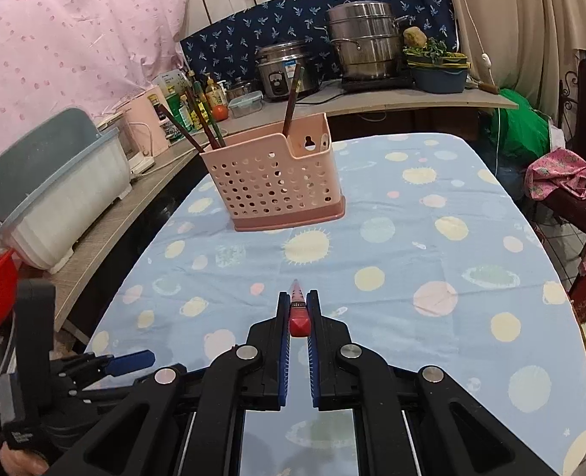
Subtracting the depth of pixel 96,362 from that of pixel 329,100 gives 0.677 metres.
The z-distance from the camera to pixel 482,72 is 0.785 metres.
Along the camera's viewing axis, pixel 165,317 is 0.332 metres out.
The distance from the camera to pixel 221,67 is 1.213 metres.
The front-to-back separation from pixel 305,194 back to pixel 148,266 is 0.071 metres.
The real-world distance between pixel 482,72 and pixel 221,67 is approximately 1.343 metres.
